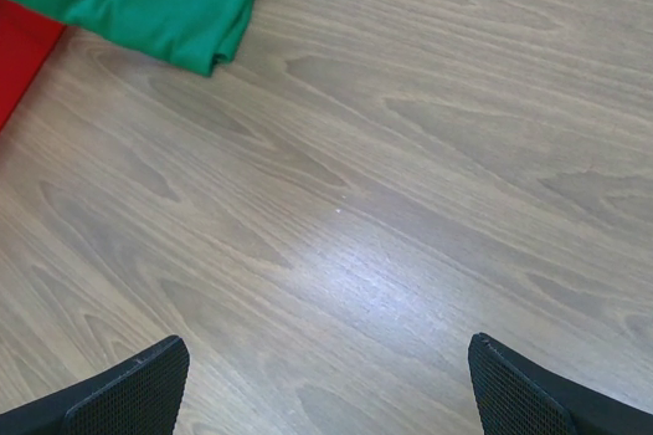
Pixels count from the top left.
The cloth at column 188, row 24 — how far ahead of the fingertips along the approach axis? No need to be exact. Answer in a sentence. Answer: Depth-wise, along the approach, the cloth at column 188, row 24 lies in front of the fingers by 38cm.
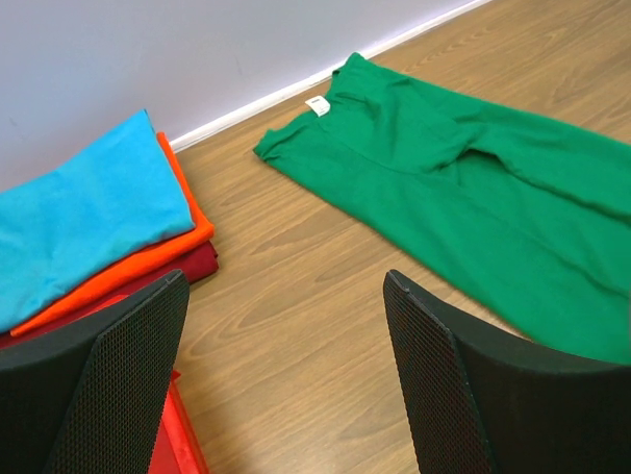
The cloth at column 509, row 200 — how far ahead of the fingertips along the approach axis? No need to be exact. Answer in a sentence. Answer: Depth-wise, along the approach, the cloth at column 509, row 200 lies in front of the fingers by 23cm.
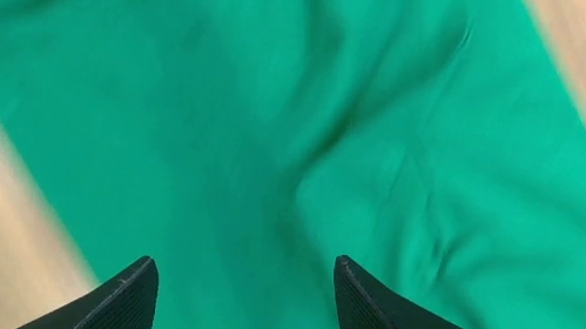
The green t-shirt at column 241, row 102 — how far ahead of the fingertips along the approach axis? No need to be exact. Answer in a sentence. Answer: Depth-wise, along the approach, the green t-shirt at column 241, row 102 lies in front of the fingers by 9cm.
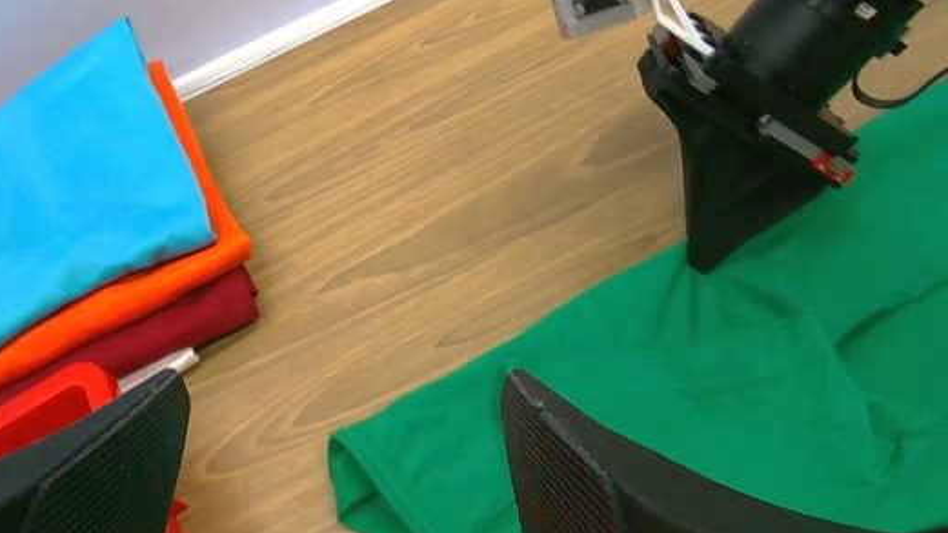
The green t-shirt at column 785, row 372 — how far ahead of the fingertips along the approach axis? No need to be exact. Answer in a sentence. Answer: Depth-wise, along the approach, the green t-shirt at column 785, row 372 lies in front of the fingers by 12cm.
